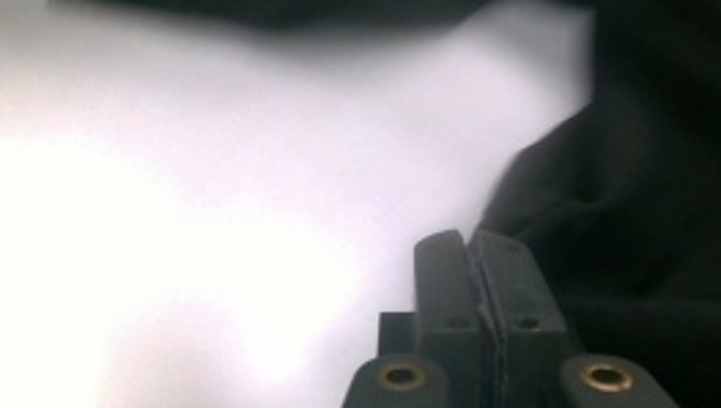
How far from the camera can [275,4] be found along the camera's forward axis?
0.205 meters

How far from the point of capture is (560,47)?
0.631ft

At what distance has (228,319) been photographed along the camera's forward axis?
140 mm

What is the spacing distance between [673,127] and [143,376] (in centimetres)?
16.0

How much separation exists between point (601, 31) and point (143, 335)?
16.7 cm

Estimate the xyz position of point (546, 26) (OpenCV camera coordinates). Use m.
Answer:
(0.062, -0.059, 0.198)

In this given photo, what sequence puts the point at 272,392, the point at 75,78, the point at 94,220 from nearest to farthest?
1. the point at 272,392
2. the point at 94,220
3. the point at 75,78

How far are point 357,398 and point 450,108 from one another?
0.413 feet

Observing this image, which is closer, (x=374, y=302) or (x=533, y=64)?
(x=374, y=302)

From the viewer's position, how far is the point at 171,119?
18.0cm

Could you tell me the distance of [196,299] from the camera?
144 millimetres

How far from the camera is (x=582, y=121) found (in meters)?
0.174

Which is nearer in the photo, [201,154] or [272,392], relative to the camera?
[272,392]

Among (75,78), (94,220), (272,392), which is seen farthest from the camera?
(75,78)

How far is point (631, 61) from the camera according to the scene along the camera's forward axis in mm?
189

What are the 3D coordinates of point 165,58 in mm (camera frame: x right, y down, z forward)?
(-60, -45, 195)

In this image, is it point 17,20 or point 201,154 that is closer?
point 201,154

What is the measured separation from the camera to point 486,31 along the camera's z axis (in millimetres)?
196

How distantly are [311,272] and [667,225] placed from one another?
0.094 meters

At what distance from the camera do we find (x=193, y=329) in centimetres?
13.9

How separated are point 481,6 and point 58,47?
13.7 cm

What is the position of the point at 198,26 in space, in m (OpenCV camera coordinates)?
(-0.052, -0.058, 0.205)

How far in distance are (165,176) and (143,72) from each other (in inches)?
1.72
